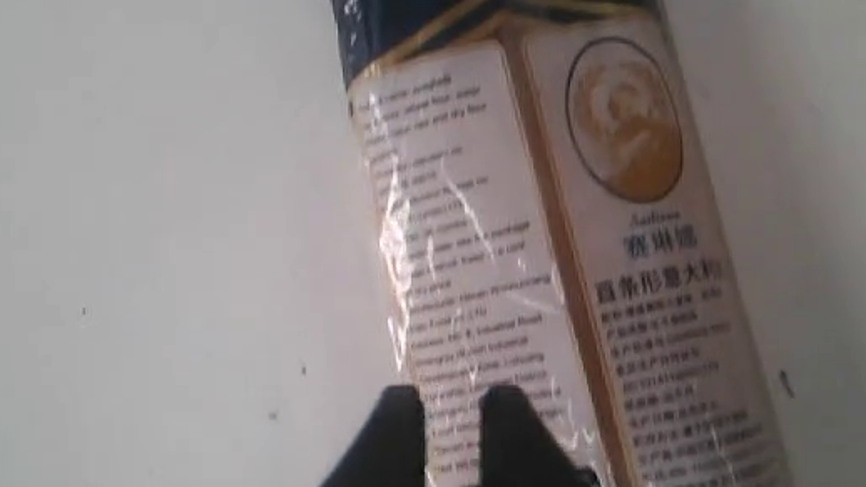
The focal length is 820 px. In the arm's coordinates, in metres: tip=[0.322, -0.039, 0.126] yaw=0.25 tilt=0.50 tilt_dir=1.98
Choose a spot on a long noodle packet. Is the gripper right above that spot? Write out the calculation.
Long noodle packet: pixel (552, 243)
Where the gripper would land: (477, 402)
Error right in the picture: about 0.018 m
Error up in the picture: about 0.040 m
Picture right, in the arm's axes = (cos(yaw), sin(yaw)) = (cos(0.25), sin(0.25)) = (0.969, 0.247)
Picture up, in the arm's axes = (-sin(yaw), cos(yaw)) = (-0.247, 0.969)
Move = error right * picture right + error up * picture up = 0.018 * (0.969, 0.247) + 0.040 * (-0.247, 0.969) = (0.008, 0.043) m
Target = tip + move = (0.322, -0.039) + (0.008, 0.043) = (0.330, 0.004) m
Length of the move = sqrt(0.008^2 + 0.043^2) = 0.044 m
Lined up (within 0.02 m)? 0.044 >= 0.02, so no
